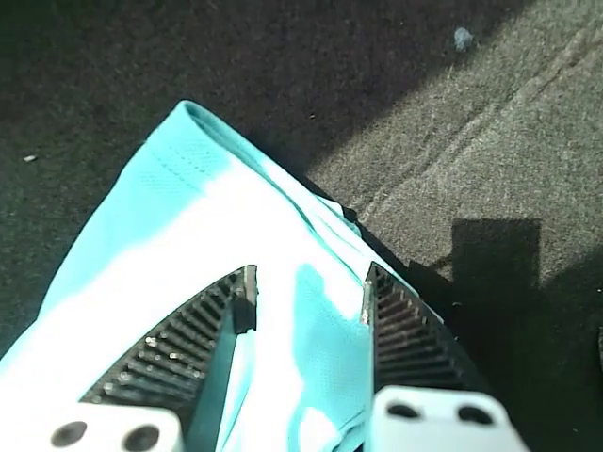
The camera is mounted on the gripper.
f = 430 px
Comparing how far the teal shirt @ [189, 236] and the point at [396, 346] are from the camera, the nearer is the point at [396, 346].
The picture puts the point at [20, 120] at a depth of 17.1 cm.
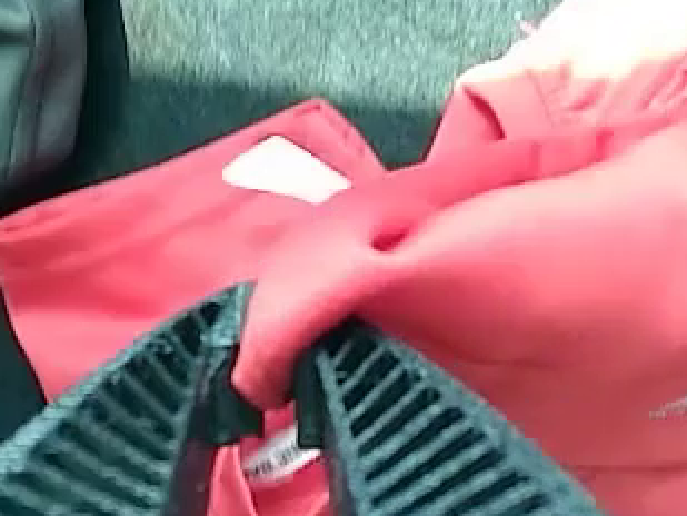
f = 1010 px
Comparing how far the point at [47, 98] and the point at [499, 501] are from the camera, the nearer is the point at [499, 501].
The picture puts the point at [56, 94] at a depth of 26.5 cm.
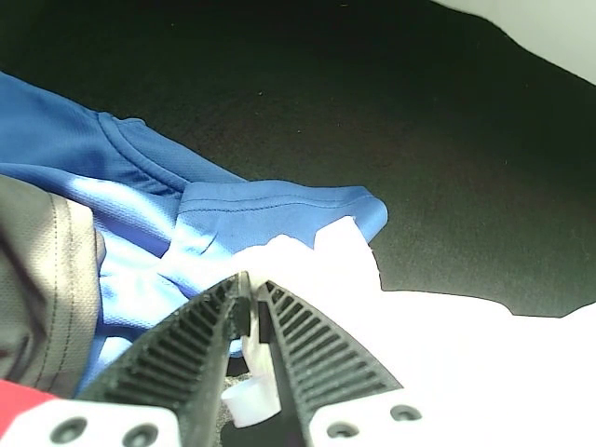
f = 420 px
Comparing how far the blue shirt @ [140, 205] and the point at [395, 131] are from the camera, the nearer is the blue shirt @ [140, 205].
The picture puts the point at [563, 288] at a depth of 23.2 cm.
